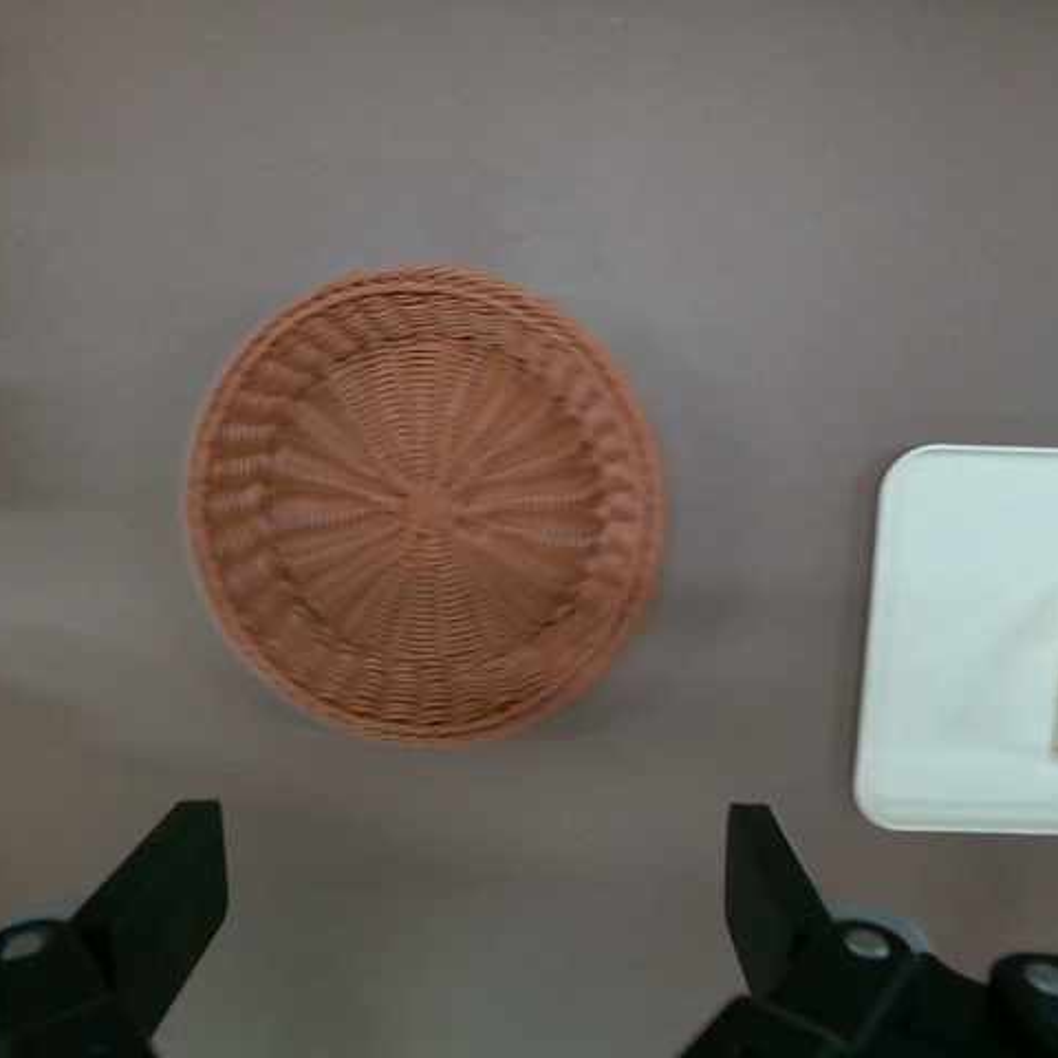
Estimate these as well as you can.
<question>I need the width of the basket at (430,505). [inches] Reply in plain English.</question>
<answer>The estimated width of the basket at (430,505) is 11.5 inches.</answer>
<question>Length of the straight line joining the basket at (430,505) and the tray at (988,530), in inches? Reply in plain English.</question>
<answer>As the crow flies, the basket at (430,505) to the tray at (988,530) is 14.5 inches.</answer>
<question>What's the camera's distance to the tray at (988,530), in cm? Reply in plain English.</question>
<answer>The tray at (988,530) is at a depth of 56.3 centimetres.</answer>
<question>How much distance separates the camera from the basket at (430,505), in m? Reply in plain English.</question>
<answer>In camera coordinates, the basket at (430,505) has a depth of 0.560 metres.</answer>
